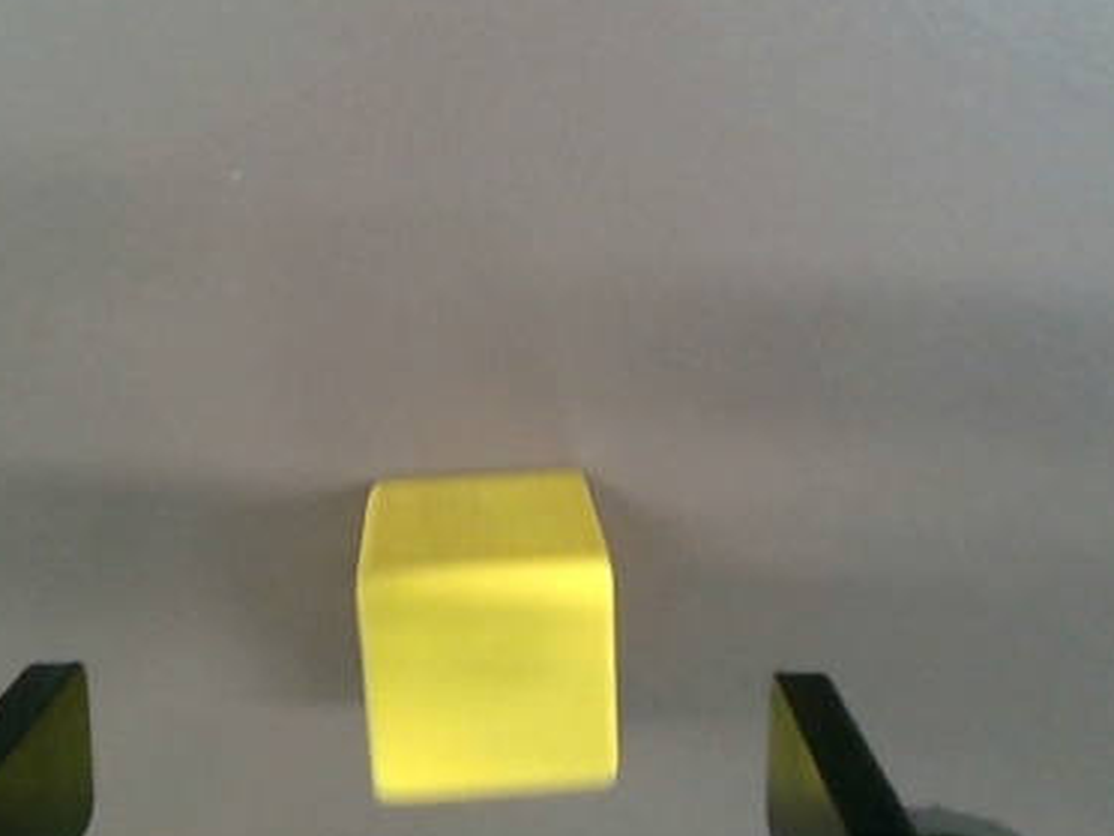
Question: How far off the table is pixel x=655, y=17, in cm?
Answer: 0.0 centimeters.

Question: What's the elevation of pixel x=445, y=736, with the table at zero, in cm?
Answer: 4.4 centimeters.

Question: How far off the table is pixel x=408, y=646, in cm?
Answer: 4.4 centimeters.

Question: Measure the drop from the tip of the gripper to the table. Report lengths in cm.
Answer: 10.5 centimeters.

